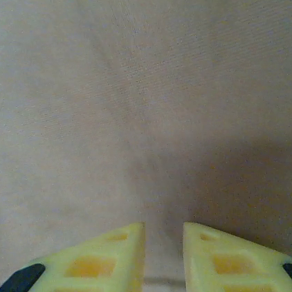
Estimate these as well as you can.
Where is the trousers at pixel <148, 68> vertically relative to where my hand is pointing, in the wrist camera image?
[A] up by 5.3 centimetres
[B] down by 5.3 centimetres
A
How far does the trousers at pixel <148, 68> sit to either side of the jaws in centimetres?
Left by 0.5 centimetres.
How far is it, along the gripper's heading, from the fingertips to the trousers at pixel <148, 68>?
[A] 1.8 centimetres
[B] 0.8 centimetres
A
